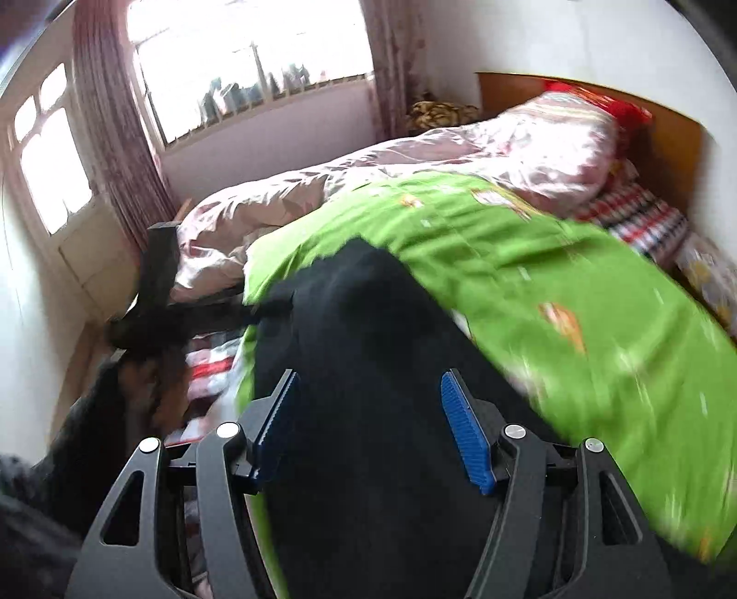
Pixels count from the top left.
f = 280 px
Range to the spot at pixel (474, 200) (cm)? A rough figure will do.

About 38 cm from the camera.

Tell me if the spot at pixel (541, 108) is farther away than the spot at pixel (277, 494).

yes

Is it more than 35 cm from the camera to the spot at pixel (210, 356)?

yes

